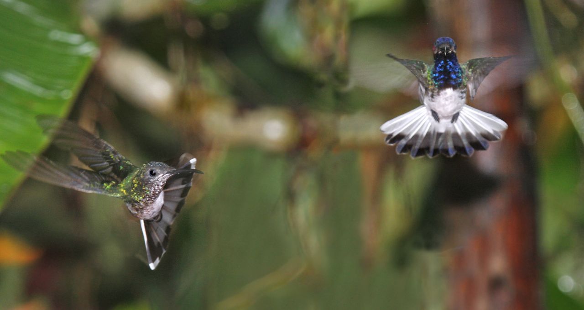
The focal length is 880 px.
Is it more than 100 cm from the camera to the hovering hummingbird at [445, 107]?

no

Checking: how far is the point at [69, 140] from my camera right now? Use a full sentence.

The point at [69, 140] sits 49 cm from the camera.

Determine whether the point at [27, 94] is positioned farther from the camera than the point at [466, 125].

yes

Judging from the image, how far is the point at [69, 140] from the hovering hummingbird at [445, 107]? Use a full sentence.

The distance separating the point at [69, 140] and the hovering hummingbird at [445, 107] is roughly 21 cm.

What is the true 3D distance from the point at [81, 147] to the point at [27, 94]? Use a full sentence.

The direct distance between the point at [81, 147] and the point at [27, 94] works out to 27 cm.

